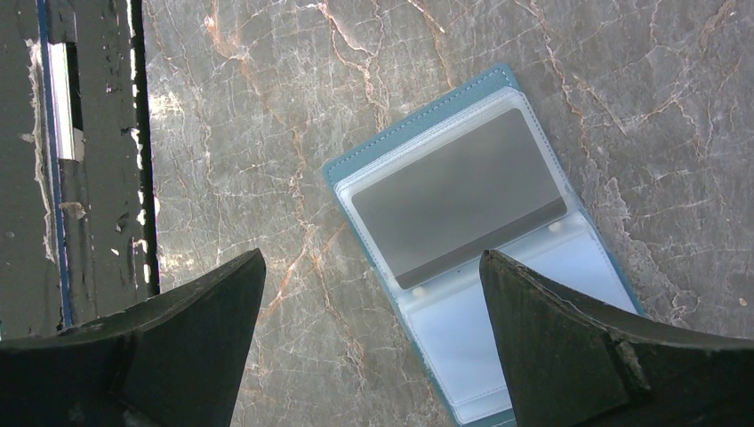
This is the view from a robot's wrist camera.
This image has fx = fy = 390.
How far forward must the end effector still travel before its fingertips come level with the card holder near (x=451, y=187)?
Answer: 39 mm
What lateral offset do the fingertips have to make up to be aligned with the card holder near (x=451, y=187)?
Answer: 36 mm to the right
